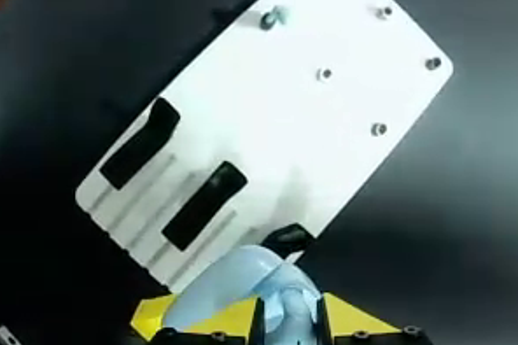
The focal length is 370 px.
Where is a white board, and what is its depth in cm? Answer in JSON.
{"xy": [307, 100], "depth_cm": 27.8}
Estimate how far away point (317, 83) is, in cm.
28.0
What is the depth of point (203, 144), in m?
0.261
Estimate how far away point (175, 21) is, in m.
0.264
